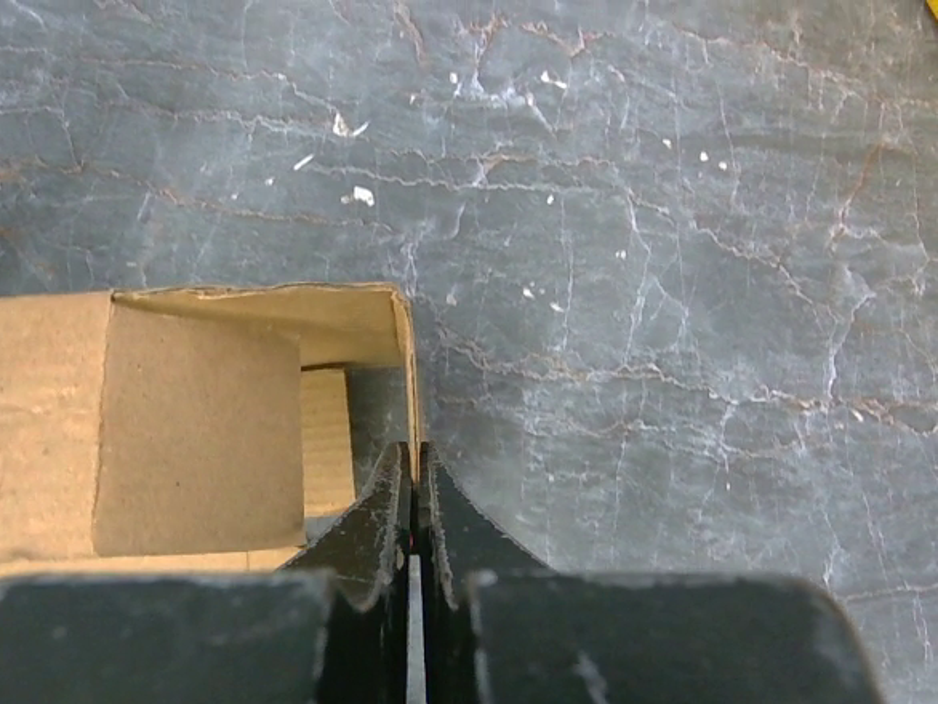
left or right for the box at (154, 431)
left
